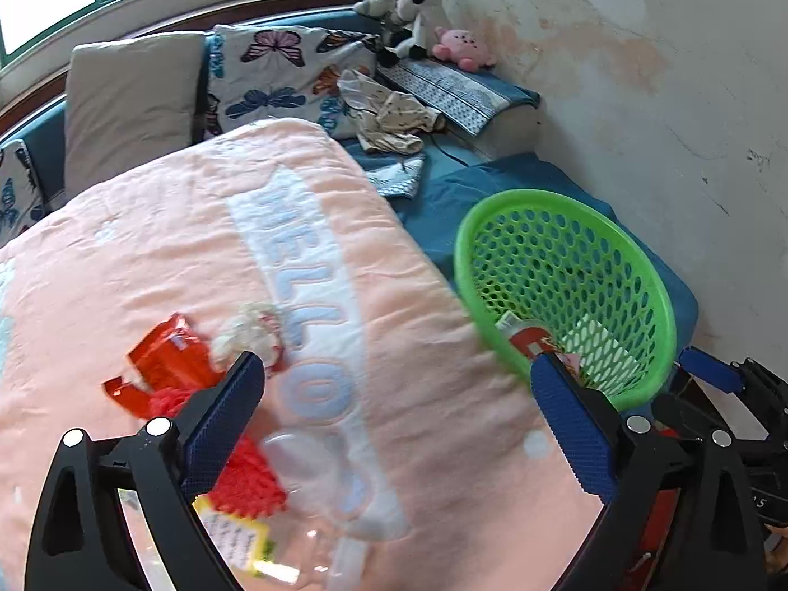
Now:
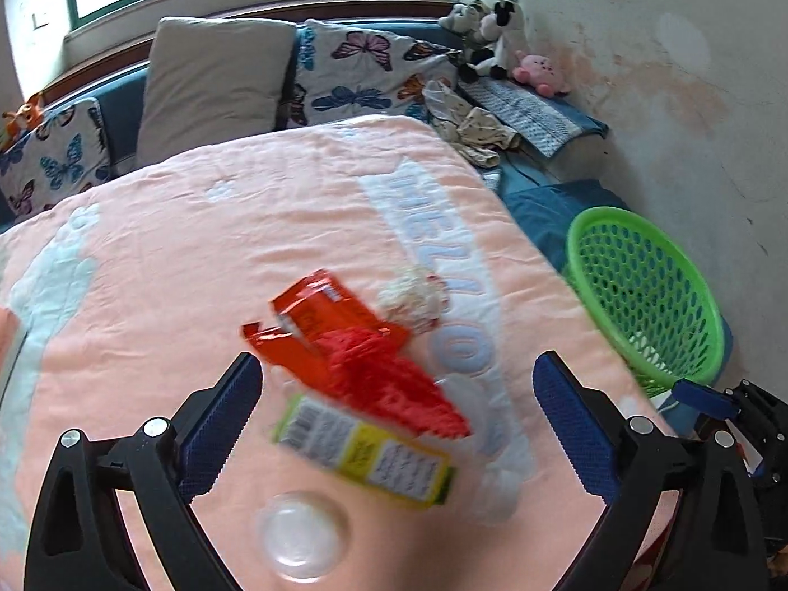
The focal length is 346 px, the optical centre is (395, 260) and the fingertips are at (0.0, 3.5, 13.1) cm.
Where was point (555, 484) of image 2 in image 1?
[434, 544]
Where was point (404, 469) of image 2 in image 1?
[223, 538]
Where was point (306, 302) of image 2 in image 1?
[154, 354]
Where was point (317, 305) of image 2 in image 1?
[165, 355]
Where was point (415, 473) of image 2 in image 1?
[233, 543]
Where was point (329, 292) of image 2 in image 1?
[176, 340]
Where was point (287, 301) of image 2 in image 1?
[141, 352]
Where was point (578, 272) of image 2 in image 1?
[464, 281]
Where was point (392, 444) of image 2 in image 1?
[209, 512]
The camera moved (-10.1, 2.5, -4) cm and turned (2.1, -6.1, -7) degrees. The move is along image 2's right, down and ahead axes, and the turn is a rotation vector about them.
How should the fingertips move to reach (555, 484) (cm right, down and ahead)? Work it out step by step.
Match in image 1: (434, 544)
Lens distortion: too large to triangulate
Estimated depth ~ 19.9 cm
Right of the camera ~ 12.1 cm
Down from the camera ~ 16.9 cm
From the fingertips = (right, down, depth) - fingertips = (12.1, 16.9, 19.9) - (0.0, 3.5, 13.1) = (12.1, 13.4, 6.8) cm
If I closed now, would that point be between the fingertips? no
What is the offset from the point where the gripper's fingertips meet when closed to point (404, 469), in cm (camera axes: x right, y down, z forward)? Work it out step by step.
Match in image 1: (223, 538)
Lens distortion: too large to triangulate
Estimated depth ~ 16.6 cm
Right of the camera ~ 0.5 cm
Down from the camera ~ 11.6 cm
From the fingertips = (right, down, depth) - fingertips = (0.5, 11.6, 16.6) - (0.0, 3.5, 13.1) = (0.5, 8.1, 3.5) cm
If I closed now, would that point be between the fingertips? no
